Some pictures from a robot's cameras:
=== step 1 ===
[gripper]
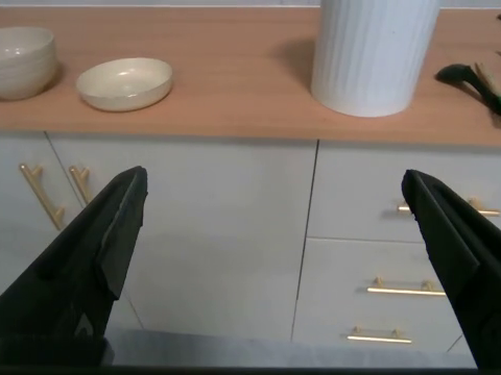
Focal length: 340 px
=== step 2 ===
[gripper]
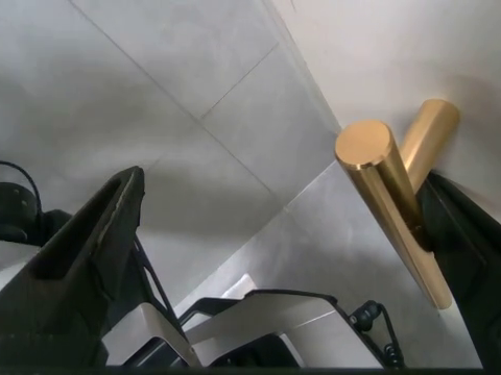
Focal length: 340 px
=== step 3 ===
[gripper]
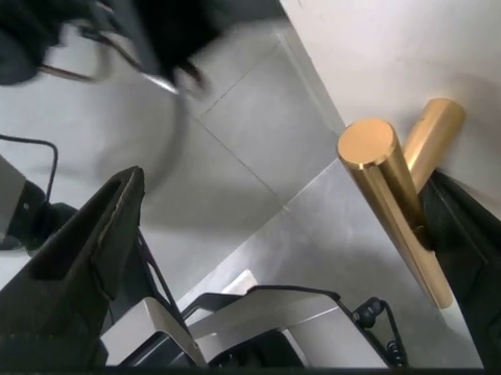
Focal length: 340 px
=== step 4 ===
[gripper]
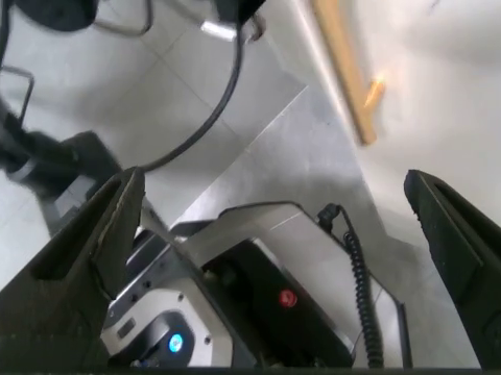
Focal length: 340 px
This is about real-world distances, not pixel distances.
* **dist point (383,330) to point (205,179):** 65.9cm
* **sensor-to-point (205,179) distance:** 102.2cm
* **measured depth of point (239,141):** 99.1cm
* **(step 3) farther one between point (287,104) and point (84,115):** point (287,104)
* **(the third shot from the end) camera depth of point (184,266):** 93.5cm
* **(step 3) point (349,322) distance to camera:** 51.1cm
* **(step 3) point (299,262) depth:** 87.0cm
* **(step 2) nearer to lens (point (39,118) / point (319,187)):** point (39,118)
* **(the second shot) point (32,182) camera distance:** 59.4cm
